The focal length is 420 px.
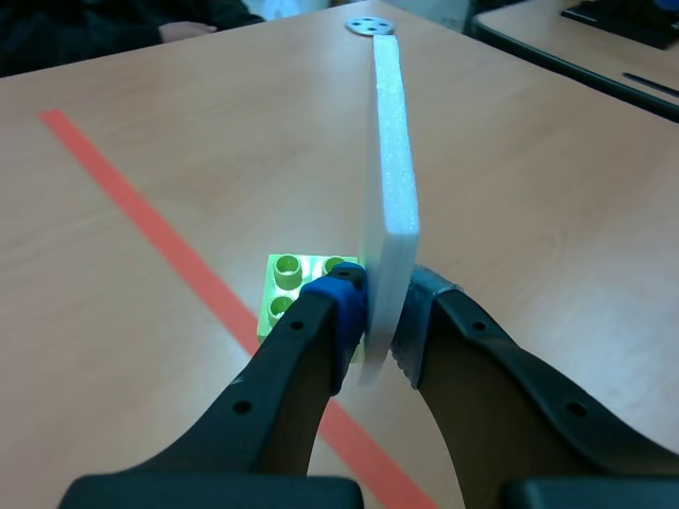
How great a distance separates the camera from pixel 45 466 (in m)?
0.198

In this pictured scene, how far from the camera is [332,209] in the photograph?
327 millimetres

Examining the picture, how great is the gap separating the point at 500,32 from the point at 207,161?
21.47 inches

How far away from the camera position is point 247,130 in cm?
38.0

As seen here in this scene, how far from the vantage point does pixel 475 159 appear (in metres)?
0.388

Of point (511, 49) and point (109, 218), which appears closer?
point (109, 218)

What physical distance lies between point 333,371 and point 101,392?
0.577 ft

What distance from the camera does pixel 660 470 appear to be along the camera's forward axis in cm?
5.5

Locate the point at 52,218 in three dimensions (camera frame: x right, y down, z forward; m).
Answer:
(-0.208, -0.031, 0.296)

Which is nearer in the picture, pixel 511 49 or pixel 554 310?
pixel 554 310

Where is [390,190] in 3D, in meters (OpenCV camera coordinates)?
(0.009, -0.014, 0.082)

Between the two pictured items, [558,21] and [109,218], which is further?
[558,21]

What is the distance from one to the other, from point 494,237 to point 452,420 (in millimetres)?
251

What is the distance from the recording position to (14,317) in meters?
0.245

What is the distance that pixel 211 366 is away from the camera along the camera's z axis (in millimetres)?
238

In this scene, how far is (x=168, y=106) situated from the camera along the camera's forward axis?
0.394 meters

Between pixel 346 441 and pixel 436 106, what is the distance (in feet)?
1.165
